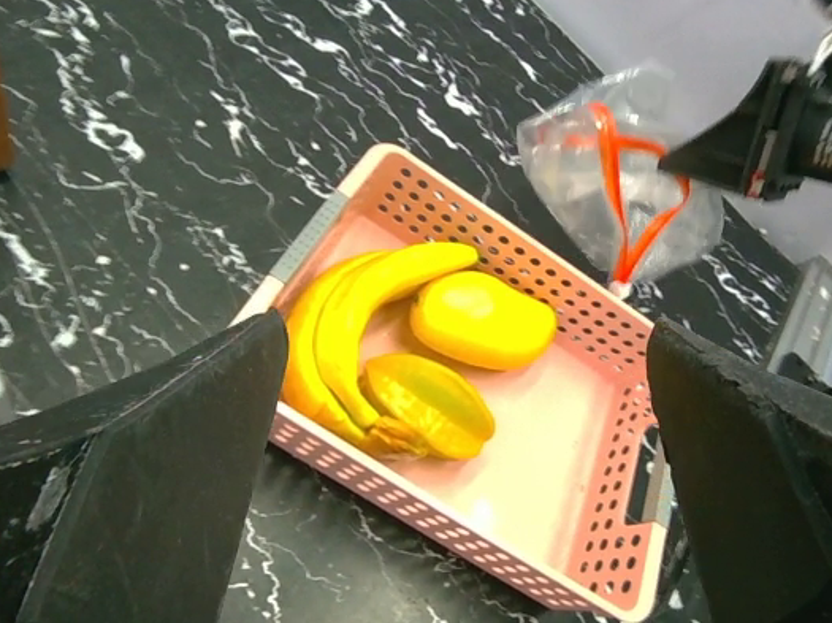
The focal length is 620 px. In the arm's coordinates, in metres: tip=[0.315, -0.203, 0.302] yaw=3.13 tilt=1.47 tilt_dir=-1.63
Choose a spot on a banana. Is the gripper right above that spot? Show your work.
Banana: pixel (393, 276)
Going straight down, the gripper lands at: (231, 520)
Gap right in the picture ≈ 0.061 m
Gap up in the picture ≈ 0.146 m
Picture right, in the arm's axes = (cos(yaw), sin(yaw)) = (cos(3.13), sin(3.13)) = (-1.000, 0.012)
Picture up, in the arm's axes = (-sin(yaw), cos(yaw)) = (-0.012, -1.000)
Move = gap right · picture right + gap up · picture up = 0.061 · (-1.000, 0.012) + 0.146 · (-0.012, -1.000) = (-0.063, -0.145) m
New position = tip + move = (0.315, -0.203) + (-0.063, -0.145) = (0.252, -0.348) m
Length of the move = √((-0.063)² + (-0.145)²) = 0.158 m
Lined up (within 0.02 m)? 0.158 ≥ 0.02, so no
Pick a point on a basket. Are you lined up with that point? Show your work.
Basket: pixel (531, 511)
Going straight down, the gripper lands at: (231, 520)
Gap right in the picture ≈ 0.205 m
Gap up in the picture ≈ 0.024 m
Picture right, in the arm's axes = (cos(yaw), sin(yaw)) = (cos(3.13), sin(3.13)) = (-1.000, 0.012)
Picture up, in the arm's axes = (-sin(yaw), cos(yaw)) = (-0.012, -1.000)
Move = gap right · picture right + gap up · picture up = 0.205 · (-1.000, 0.012) + 0.024 · (-0.012, -1.000) = (-0.205, -0.022) m
New position = tip + move = (0.315, -0.203) + (-0.205, -0.022) = (0.110, -0.225) m
Length of the move = √((-0.205)² + (-0.022)²) = 0.206 m
Lined up (within 0.02 m)? 0.206 ≥ 0.02, so no
